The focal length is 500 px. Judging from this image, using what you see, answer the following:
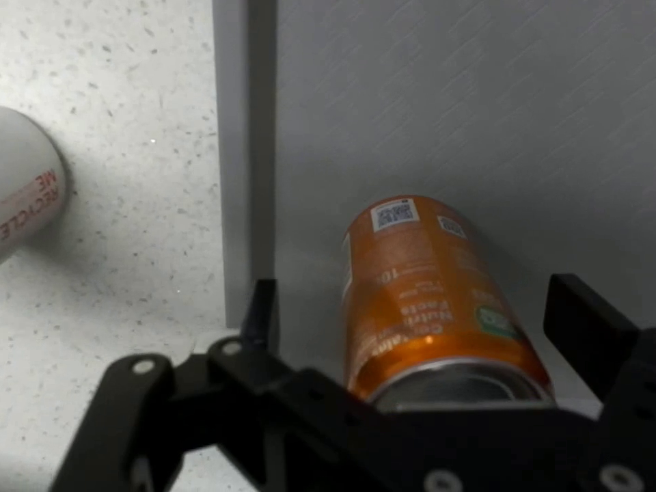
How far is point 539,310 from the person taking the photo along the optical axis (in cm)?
23.9

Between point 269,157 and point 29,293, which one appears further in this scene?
point 29,293

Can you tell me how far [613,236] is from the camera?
221 millimetres

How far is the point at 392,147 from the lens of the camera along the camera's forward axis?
0.20 metres

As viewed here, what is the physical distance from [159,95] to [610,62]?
17.2 cm

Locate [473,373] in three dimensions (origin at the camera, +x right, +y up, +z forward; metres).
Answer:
(0.037, -0.033, 0.129)

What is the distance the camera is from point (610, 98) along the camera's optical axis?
193 millimetres

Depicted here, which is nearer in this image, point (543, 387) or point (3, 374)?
point (543, 387)

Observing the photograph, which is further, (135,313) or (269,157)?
(135,313)

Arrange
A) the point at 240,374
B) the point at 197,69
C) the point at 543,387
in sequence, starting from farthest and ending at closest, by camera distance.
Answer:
the point at 197,69 > the point at 543,387 > the point at 240,374

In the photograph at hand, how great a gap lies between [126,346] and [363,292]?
0.15 meters

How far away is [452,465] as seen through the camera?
2.81 inches

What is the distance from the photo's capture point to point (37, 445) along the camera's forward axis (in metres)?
0.28

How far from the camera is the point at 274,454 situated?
0.315 feet

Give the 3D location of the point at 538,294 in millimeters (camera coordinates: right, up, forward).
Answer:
(98, -23, 235)

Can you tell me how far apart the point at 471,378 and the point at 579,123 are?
124mm

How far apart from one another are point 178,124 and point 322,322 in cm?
11.1

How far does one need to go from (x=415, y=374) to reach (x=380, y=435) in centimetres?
5.3

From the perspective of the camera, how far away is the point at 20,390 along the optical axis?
0.866ft

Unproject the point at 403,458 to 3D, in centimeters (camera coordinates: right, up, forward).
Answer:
(1.1, -3.1, 7.3)

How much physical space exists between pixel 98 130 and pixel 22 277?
85 mm

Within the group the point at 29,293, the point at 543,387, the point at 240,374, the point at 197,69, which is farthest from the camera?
the point at 29,293

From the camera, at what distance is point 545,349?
24.9 cm
